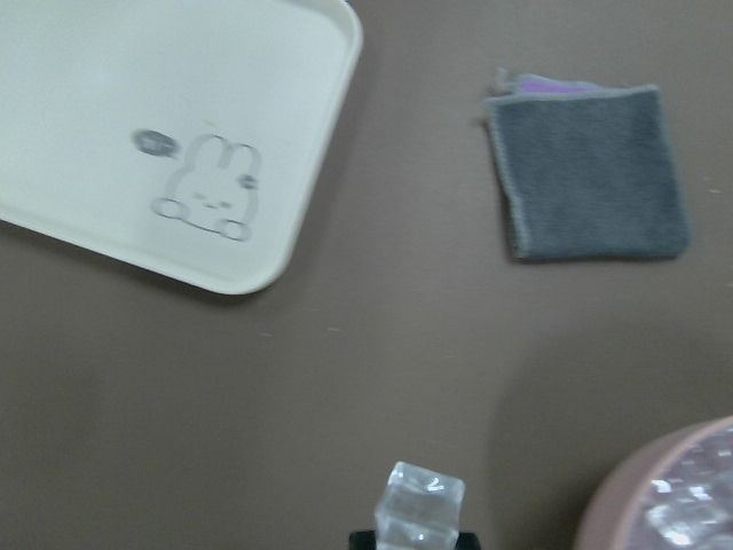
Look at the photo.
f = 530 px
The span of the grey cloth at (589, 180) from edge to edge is 12.3cm.
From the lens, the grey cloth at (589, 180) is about 35.9cm away.
